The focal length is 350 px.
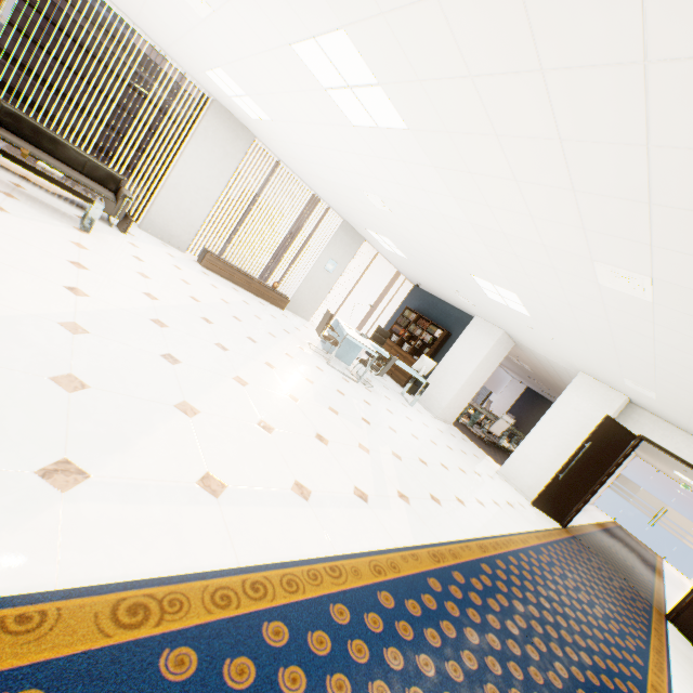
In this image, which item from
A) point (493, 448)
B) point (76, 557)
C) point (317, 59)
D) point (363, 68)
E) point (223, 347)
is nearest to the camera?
point (76, 557)

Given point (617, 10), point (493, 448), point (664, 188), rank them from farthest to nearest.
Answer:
point (493, 448), point (664, 188), point (617, 10)

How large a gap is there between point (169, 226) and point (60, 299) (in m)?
5.31

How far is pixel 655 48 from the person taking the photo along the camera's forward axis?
1472 mm

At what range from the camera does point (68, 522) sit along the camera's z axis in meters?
1.41

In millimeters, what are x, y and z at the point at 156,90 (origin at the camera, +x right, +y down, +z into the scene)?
(-26633, -35891, 48562)

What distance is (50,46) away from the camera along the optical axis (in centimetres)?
4169

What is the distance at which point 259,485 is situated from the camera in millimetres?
2367

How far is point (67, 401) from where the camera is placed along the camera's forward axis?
197cm

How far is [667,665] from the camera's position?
415 centimetres

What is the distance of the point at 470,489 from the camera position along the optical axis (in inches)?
217

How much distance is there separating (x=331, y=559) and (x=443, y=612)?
941mm

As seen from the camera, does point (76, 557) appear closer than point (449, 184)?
Yes

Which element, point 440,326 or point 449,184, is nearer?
point 449,184

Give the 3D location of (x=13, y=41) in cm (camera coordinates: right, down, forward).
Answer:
(-3856, -3530, 4012)

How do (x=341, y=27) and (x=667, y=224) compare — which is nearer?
(x=667, y=224)

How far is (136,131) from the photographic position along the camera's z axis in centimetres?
4956

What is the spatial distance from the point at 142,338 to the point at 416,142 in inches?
127

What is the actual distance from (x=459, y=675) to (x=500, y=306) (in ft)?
21.0

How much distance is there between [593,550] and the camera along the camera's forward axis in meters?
7.29

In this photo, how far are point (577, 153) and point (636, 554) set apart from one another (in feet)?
44.2

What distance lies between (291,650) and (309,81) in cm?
472

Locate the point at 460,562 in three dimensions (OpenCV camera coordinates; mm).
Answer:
(1048, 1982, 3180)
